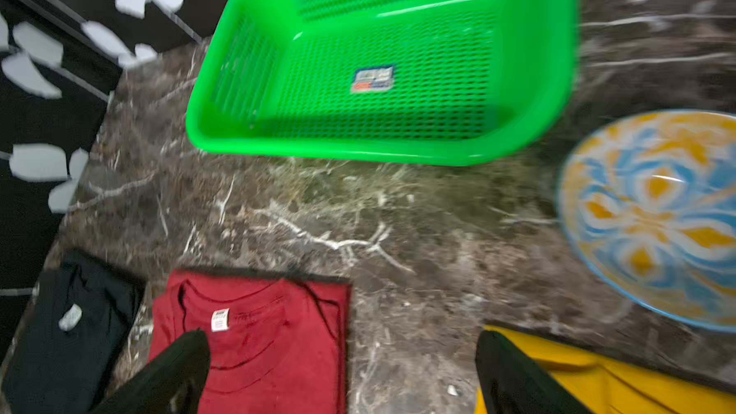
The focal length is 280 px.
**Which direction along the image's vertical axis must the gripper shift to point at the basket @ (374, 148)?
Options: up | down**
up

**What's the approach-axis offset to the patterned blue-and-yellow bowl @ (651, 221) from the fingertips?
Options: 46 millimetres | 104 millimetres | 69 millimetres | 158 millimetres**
104 millimetres

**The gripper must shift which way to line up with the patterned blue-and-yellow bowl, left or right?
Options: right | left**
right

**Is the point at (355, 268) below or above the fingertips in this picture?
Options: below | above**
above

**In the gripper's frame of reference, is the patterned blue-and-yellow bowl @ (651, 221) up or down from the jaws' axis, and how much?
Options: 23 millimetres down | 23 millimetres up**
23 millimetres down

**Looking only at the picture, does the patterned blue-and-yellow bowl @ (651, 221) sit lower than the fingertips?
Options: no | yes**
no

